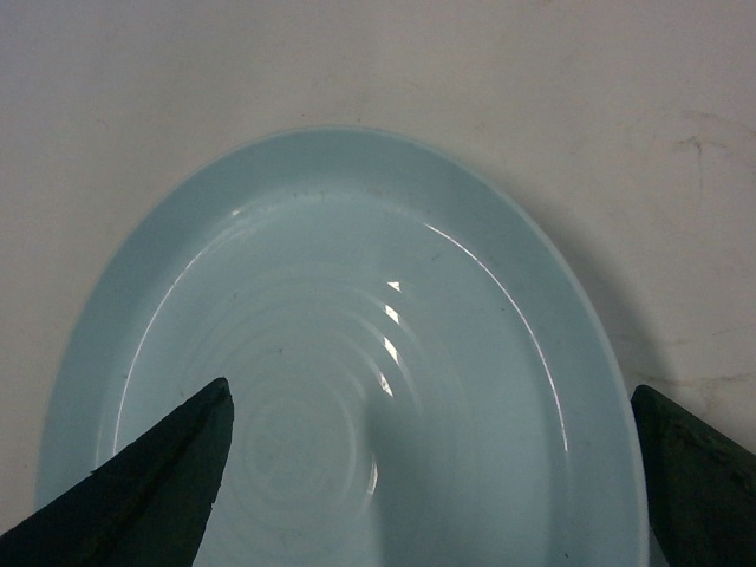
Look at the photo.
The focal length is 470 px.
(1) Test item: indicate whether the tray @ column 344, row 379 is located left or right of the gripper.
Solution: left
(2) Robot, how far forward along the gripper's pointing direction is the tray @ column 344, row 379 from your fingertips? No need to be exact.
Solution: 24 mm
